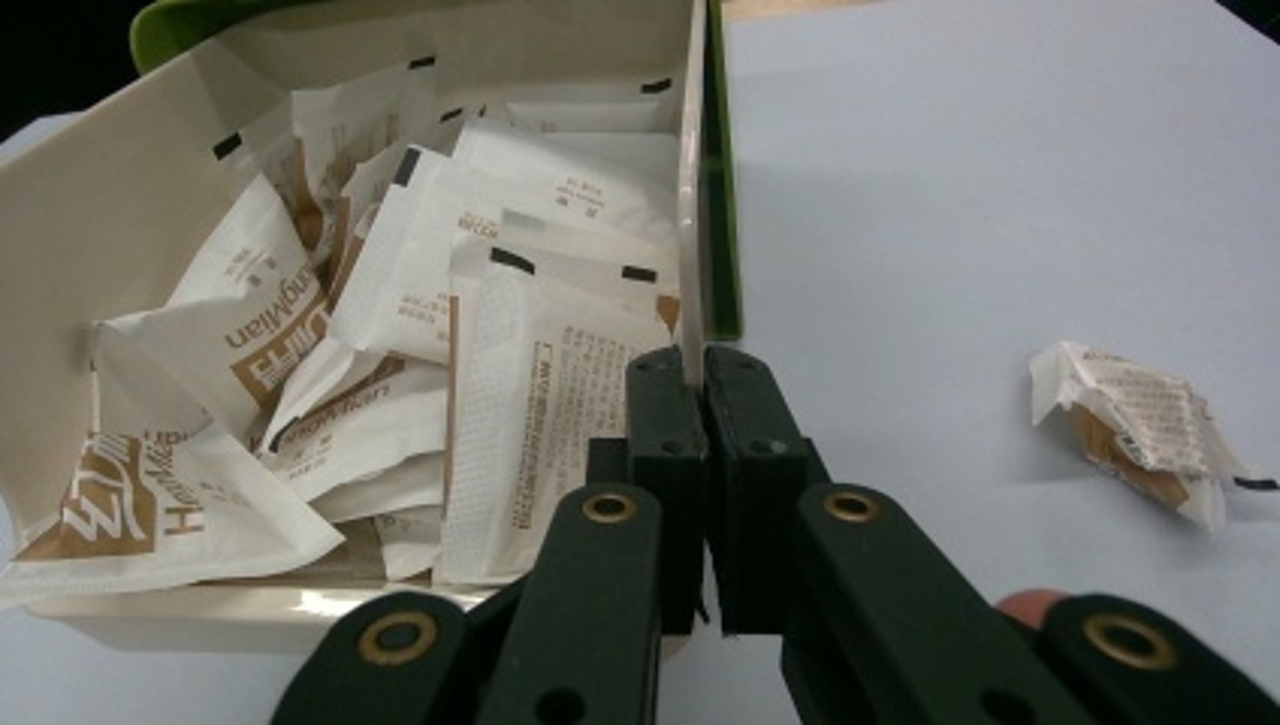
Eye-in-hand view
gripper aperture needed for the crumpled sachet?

2.7 centimeters

